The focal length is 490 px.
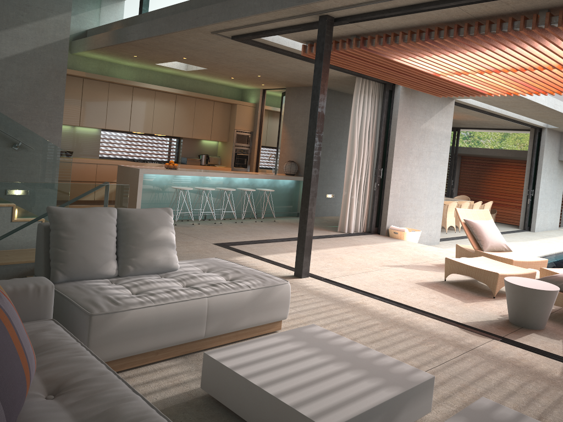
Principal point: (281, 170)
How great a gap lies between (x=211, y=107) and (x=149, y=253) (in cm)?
838

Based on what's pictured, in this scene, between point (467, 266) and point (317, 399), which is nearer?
point (317, 399)

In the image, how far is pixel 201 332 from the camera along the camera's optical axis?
319 centimetres

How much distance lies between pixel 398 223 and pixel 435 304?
187 inches

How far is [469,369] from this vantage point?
339 cm

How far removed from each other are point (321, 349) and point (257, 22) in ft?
14.0

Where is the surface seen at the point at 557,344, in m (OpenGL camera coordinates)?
(2.35, -1.49, -4.15)

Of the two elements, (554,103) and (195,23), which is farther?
(554,103)

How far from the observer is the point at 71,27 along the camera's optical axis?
380 inches

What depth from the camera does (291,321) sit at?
4.03 metres

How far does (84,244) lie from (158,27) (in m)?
4.78

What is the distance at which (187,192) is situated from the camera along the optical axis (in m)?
8.93

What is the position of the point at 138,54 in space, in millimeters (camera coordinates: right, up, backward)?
(-2642, 2143, -8962)

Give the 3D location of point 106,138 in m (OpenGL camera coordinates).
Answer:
(-3.78, 0.69, -10.50)

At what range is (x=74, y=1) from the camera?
9.64m

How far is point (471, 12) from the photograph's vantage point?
4.82 m

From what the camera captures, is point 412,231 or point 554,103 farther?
point 554,103

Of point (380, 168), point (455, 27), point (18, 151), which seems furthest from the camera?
point (380, 168)

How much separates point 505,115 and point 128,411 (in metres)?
13.2

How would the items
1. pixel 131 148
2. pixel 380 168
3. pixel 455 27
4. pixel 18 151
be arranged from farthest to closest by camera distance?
1. pixel 131 148
2. pixel 380 168
3. pixel 18 151
4. pixel 455 27

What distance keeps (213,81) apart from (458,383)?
969 centimetres

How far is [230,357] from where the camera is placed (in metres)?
2.64

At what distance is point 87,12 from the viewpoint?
32.3ft
